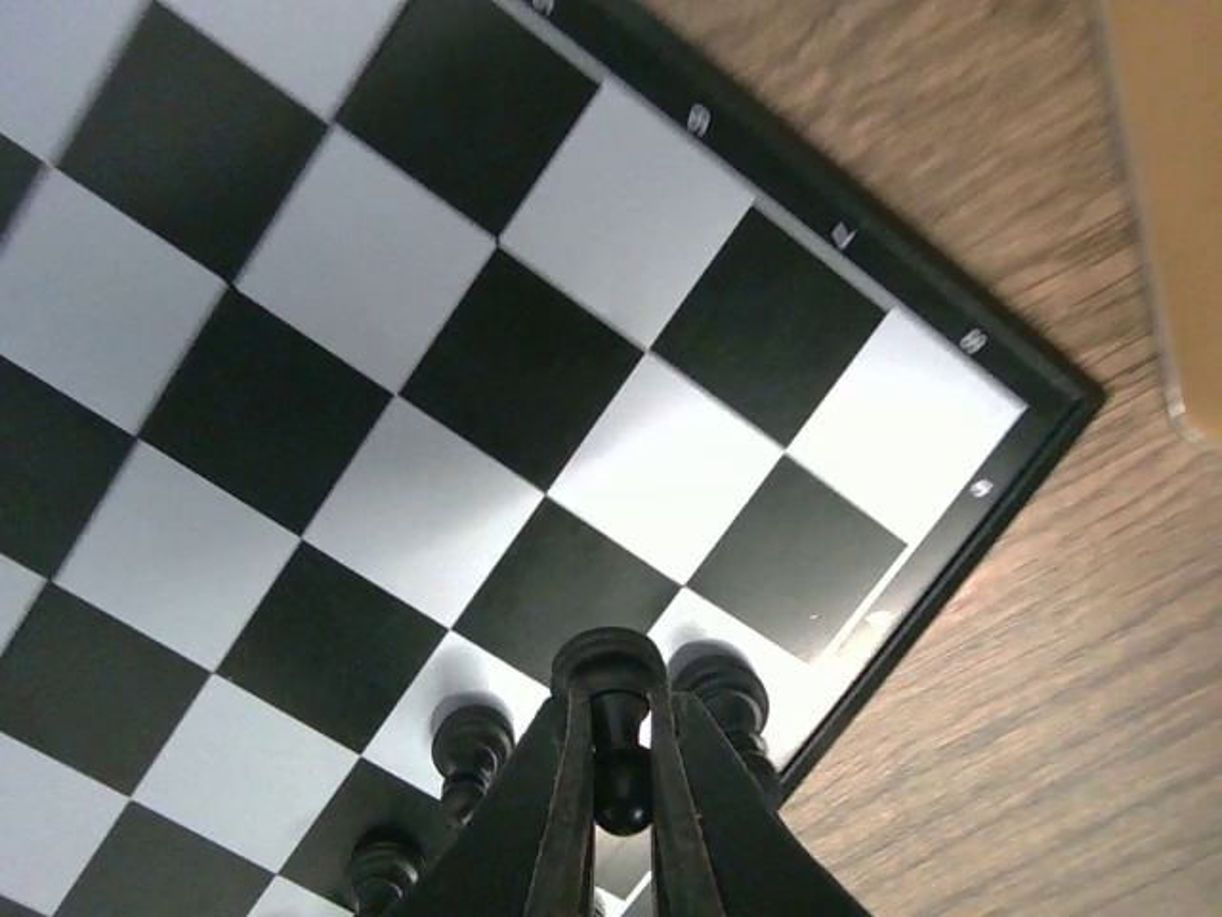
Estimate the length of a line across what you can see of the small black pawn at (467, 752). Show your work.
Actual span ~ 1.7 cm
Endpoints: (441, 795), (494, 709)
Span in the image = sqrt((494 - 441)**2 + (795 - 709)**2) = 101 px
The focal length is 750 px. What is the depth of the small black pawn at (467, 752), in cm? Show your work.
Distance = focal length * actual span / span in the image = 750 * 1.7 / 101 = 12.6 cm
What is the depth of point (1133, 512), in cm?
16.4
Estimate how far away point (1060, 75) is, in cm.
14.3
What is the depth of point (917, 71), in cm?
14.2
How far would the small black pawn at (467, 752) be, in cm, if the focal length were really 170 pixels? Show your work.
Distance = focal length * actual span / span in the image = 170 * 1.7 / 101 = 2.9 cm
